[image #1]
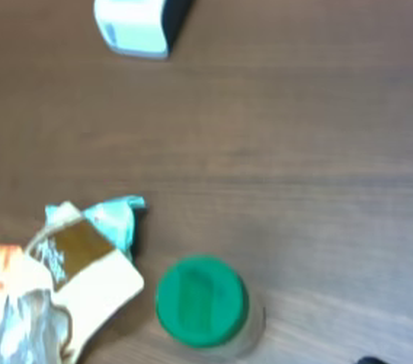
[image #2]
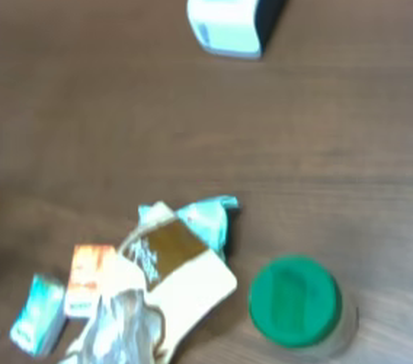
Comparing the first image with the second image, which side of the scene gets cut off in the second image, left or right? Right
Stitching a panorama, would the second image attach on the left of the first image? Yes
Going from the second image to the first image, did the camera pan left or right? Right
